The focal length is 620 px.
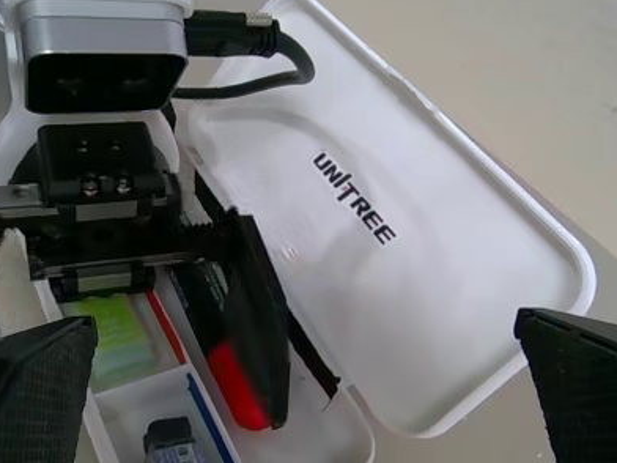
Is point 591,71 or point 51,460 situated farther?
point 591,71

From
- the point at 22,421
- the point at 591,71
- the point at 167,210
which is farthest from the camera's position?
the point at 591,71

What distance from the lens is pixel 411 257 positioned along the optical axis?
0.229 m

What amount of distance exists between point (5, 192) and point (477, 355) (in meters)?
0.157

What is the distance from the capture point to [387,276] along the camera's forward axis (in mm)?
232

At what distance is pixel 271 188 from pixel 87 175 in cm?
10.7

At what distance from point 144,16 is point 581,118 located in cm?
37.7

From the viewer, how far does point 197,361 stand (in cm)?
23.8

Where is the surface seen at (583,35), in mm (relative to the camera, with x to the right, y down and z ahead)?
(233, -166, 561)

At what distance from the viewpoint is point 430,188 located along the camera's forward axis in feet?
0.761

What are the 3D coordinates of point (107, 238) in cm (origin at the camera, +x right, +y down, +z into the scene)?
(-6.6, 0.2, 20.1)

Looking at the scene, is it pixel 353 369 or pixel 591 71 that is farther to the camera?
pixel 591 71

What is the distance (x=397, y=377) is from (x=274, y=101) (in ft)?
0.443

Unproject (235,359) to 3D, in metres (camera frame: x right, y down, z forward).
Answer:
(-0.027, 0.047, 0.221)

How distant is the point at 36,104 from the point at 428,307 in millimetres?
142

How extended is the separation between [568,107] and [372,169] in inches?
10.99

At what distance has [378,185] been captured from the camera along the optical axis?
0.801 feet

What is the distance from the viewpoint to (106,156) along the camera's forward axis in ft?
0.605

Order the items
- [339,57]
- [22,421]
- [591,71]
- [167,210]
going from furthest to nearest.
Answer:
[591,71] > [339,57] > [167,210] > [22,421]

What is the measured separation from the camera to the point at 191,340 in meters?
0.243

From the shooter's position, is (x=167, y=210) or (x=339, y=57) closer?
(x=167, y=210)

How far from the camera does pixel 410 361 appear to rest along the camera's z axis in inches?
8.59

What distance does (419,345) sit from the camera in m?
0.218
